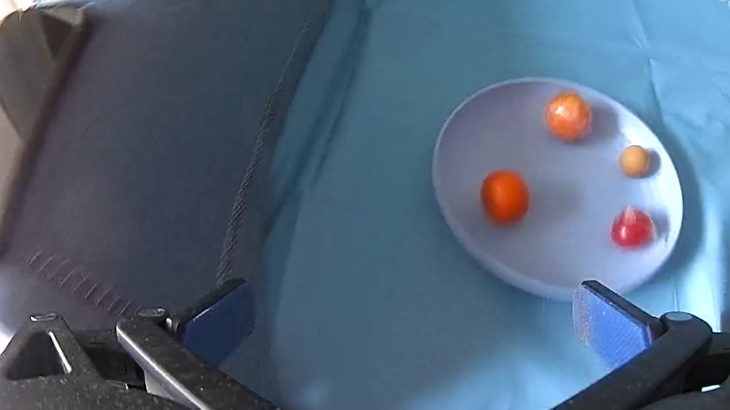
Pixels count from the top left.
**Question:** As the image shows it, is the blue cloth at (399, 56) left or right of the small tan fruit at (636, 161)?
**Answer:** left

**Question:** Across the image, toward the plain orange at (504, 195), which way does the small tan fruit at (636, 161) need to go? Left or right?
**Answer:** left

**Question:** Someone wants to drag the plate at (465, 148) to the small tan fruit at (636, 161). Do they drag it right or left in the picture?
**Answer:** right

